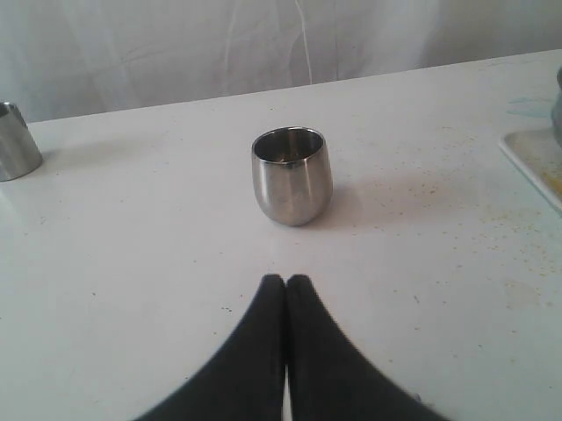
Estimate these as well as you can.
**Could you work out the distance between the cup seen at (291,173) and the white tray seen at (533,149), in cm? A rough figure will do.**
~28 cm

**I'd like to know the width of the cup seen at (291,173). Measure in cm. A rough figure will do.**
~7 cm

